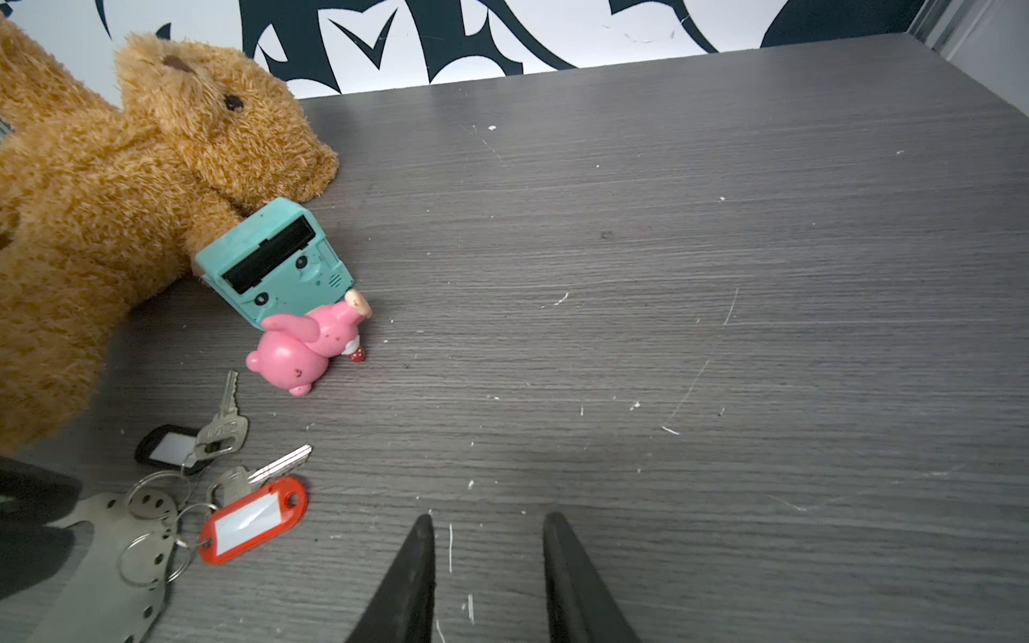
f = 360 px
In the picture, is moving to the pink figurine located at (298,344) from the centre a move away from or towards the right edge? away from
If the red tag located at (266,514) swapped spots with whatever lies at the centre of the frame, would the centre item head right or left? left
If this image were displayed mirrored, would the red tag located at (266,514) show up on the left or right half? right
With a gradient filter shading the upper part of the frame, which of the pink figurine located at (298,344) or the red tag located at (266,514) receives heavier shading? the pink figurine
